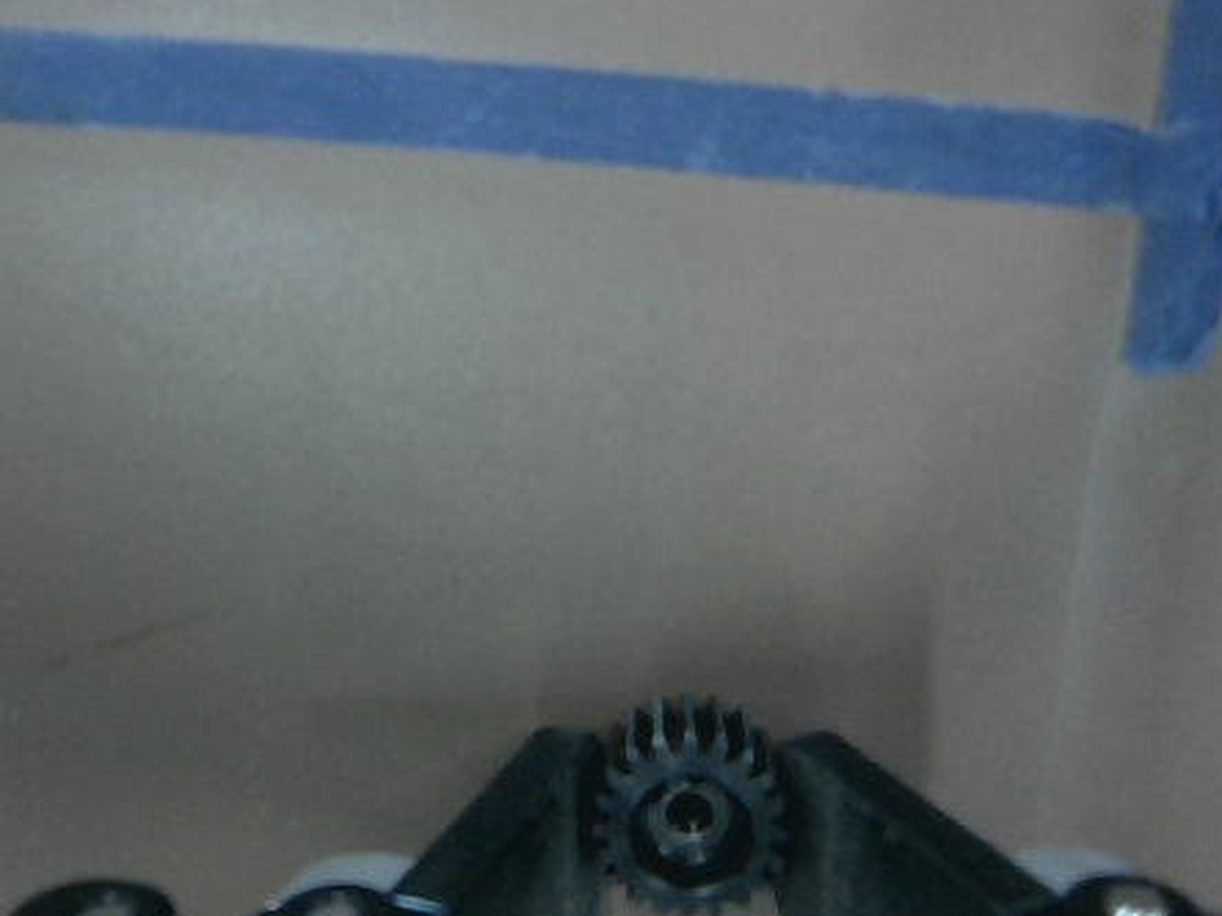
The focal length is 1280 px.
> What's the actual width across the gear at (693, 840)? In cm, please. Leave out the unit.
2.0
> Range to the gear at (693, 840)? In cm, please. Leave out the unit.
14.1
